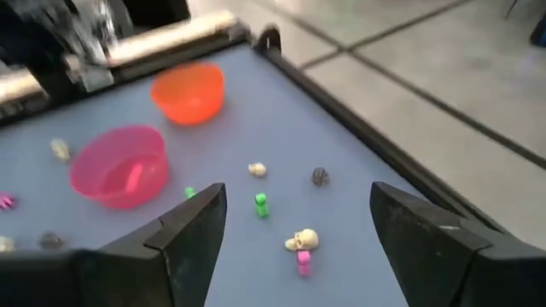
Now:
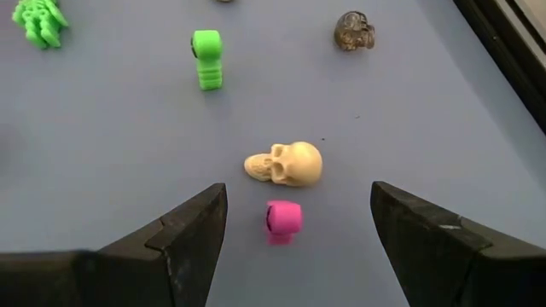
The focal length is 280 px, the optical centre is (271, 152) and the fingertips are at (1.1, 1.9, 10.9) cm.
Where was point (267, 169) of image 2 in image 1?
[294, 244]
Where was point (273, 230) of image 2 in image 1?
[300, 263]
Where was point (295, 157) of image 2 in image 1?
[305, 235]
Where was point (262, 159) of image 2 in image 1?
[291, 240]
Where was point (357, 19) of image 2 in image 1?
[320, 170]
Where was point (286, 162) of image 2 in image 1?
[301, 238]
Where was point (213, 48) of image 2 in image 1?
[263, 199]
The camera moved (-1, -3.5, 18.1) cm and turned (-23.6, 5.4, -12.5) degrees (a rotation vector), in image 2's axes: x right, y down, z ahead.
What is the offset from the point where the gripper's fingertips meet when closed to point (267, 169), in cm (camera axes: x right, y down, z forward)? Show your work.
Same point in image 1: (294, 244)
Lens distortion: small
With the camera's turn undone = (294, 244) rotated by (23.6, -5.4, 12.5) degrees = (260, 126)
Parallax in y = 126 - 169 = -43 px
Pixels from centre = 126 - 152 = -26 px
Depth = (focal length * move down - pixels from centre * move ahead) / parallax = (280 * (-3.5) - (-26) * 18.1) / (-43) = (-980 - (-470.6)) / (-43) = -509.4 / (-43) = 11.8 cm
Right of the camera = (x - centre x) * depth / focal length = (267 - 271) * 11.8 / 280 = -0.2 cm
Down from the camera = (y - centre y) * depth / focal length = (169 - 152) * 11.8 / 280 = 0.7 cm
Offset = (right, down, depth) - fingertips = (-0.2, 0.7, 11.8) - (1.1, 1.9, 10.9) = (-1.3, -1.2, 0.9) cm
Would closing now pinch that exact spot? maybe
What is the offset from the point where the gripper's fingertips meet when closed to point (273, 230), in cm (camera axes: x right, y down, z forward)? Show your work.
Same point in image 1: (300, 263)
Lens distortion: small
With the camera's turn undone = (300, 263) rotated by (23.6, -5.4, 12.5) degrees = (261, 144)
Parallax in y = 144 - 230 = -86 px
Pixels from centre = 144 - 152 = -8 px
Depth = (focal length * move down - pixels from centre * move ahead) / parallax = (280 * (-3.5) - (-8) * 18.1) / (-86) = (-980 - (-144.8)) / (-86) = -835.2 / (-86) = 9.7 cm
Right of the camera = (x - centre x) * depth / focal length = (273 - 271) * 9.7 / 280 = 0.1 cm
Down from the camera = (y - centre y) * depth / focal length = (230 - 152) * 9.7 / 280 = 2.7 cm
Offset = (right, down, depth) - fingertips = (0.1, 2.7, 9.7) - (1.1, 1.9, 10.9) = (-1.0, 0.8, -1.2) cm
Would closing now pinch that exact spot? yes
